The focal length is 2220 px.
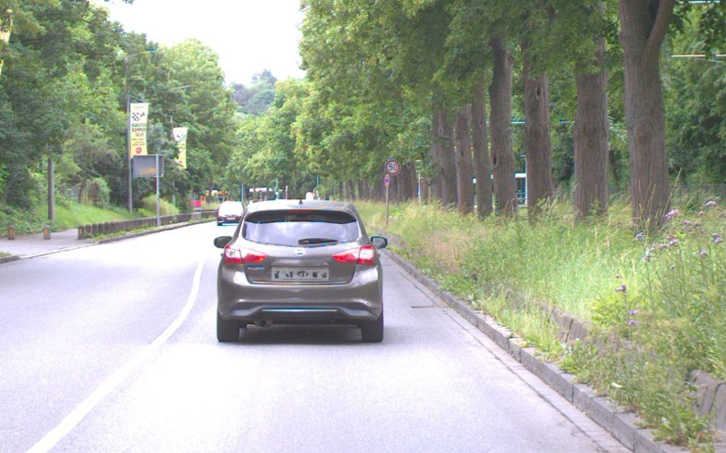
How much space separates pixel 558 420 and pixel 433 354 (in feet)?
23.1

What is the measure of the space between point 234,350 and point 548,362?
4.25m

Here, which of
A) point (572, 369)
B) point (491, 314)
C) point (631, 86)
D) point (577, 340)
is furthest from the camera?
point (631, 86)

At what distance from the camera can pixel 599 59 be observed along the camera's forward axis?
3528 centimetres

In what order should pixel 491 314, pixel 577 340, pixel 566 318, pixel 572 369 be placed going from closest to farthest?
pixel 572 369
pixel 577 340
pixel 566 318
pixel 491 314

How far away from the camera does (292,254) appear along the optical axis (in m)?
22.5

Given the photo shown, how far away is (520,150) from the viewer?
53890 millimetres

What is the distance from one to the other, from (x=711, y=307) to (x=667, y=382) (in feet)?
5.29

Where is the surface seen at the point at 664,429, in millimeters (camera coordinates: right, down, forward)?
(1815, 1213, 13375)

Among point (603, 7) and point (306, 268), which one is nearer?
point (306, 268)

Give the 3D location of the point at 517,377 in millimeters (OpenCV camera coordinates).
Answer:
(1355, 1314, 19448)

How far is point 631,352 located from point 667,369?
921 mm

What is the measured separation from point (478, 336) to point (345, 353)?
3.33 m

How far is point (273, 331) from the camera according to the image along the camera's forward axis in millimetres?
22769

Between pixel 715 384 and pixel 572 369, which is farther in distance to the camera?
pixel 572 369

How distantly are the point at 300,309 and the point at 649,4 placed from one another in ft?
32.7

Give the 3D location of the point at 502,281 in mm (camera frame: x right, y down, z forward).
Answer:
(1929, 749, 30633)

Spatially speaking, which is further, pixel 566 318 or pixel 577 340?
pixel 566 318

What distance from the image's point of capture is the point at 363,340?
24.8 meters

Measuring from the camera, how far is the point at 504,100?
58846 mm

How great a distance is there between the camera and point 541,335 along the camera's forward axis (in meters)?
22.2

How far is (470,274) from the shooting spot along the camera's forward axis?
3498cm

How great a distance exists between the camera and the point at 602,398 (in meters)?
15.9
